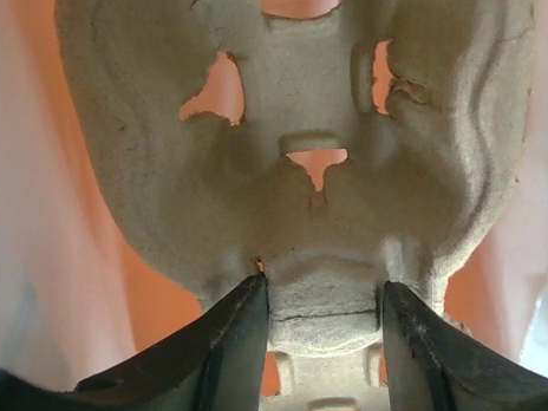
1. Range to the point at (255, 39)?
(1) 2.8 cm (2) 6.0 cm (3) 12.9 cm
3
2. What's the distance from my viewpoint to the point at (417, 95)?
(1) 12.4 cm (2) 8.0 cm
1
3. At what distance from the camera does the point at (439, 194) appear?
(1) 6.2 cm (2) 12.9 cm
2
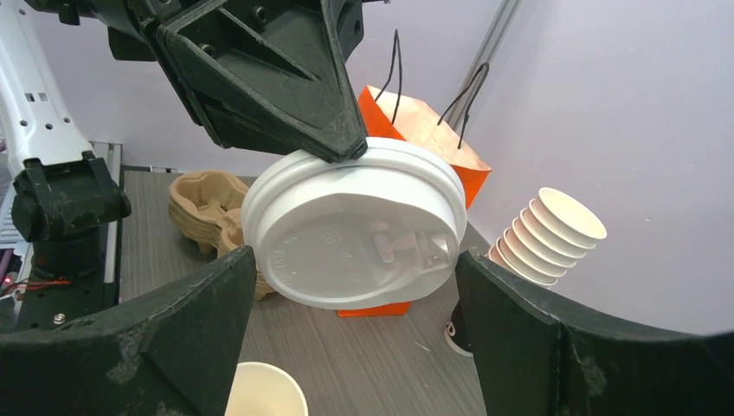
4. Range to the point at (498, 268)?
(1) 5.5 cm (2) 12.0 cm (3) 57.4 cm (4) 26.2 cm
2
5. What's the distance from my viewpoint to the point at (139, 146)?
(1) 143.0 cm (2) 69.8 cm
2
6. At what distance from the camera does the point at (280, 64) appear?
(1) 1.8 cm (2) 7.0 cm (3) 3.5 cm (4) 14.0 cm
4
